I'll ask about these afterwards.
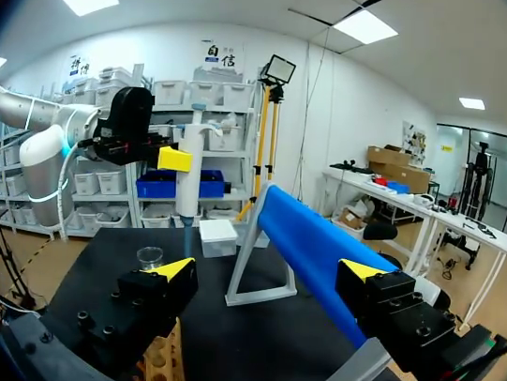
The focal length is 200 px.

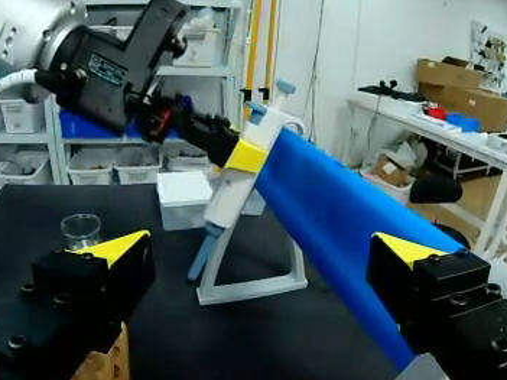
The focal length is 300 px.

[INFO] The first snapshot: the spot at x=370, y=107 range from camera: 273 cm
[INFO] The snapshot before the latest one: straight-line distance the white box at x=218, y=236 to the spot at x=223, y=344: 31 cm
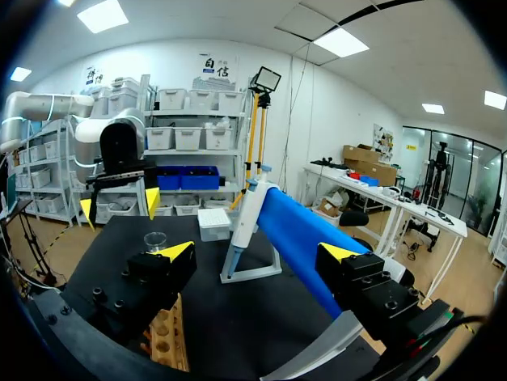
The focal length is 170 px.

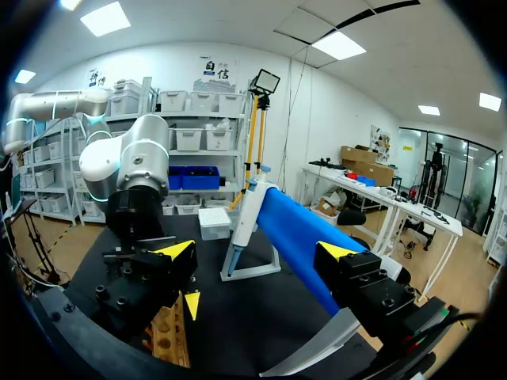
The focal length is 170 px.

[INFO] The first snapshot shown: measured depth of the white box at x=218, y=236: 55 cm
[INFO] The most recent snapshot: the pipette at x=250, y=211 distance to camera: 27 cm
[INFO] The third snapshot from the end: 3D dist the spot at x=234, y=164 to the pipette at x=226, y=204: 5 cm
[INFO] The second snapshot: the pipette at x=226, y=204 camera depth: 28 cm
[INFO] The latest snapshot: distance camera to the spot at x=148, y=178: 21 cm
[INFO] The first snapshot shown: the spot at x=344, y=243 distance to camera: 15 cm
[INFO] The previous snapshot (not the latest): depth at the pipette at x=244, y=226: 28 cm
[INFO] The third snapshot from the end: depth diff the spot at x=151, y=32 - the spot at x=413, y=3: -227 cm
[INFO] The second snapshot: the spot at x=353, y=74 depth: 259 cm
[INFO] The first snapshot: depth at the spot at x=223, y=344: 28 cm
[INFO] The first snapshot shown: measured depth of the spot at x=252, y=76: 215 cm
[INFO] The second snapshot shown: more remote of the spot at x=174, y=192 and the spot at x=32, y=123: the spot at x=32, y=123
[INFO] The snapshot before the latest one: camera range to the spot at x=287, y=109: 238 cm
